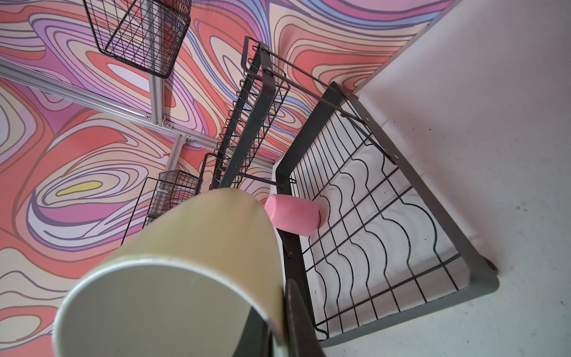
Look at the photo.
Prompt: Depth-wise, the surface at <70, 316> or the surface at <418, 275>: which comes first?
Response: surface at <70, 316>

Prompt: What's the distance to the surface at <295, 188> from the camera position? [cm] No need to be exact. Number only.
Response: 57

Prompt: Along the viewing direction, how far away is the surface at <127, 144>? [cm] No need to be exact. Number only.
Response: 68

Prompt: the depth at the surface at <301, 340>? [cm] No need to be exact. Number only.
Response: 6

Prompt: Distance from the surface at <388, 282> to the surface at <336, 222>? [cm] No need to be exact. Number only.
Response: 13

